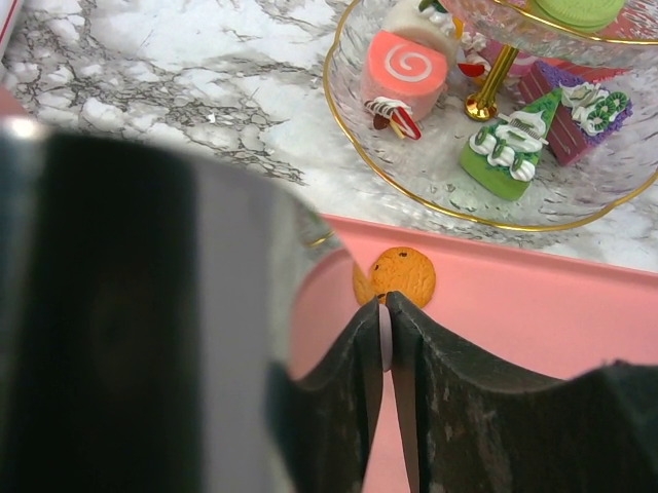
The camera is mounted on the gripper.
Someone wants to drag the flat pink tray at (535, 308) to the pink swirl cake at (406, 72). Do they drag it right or left in the picture?

Left.

Which object has the larger distance to the gripper's fingertips, the round biscuit at (403, 275) or the green wedge cake at (504, 154)?

The green wedge cake.

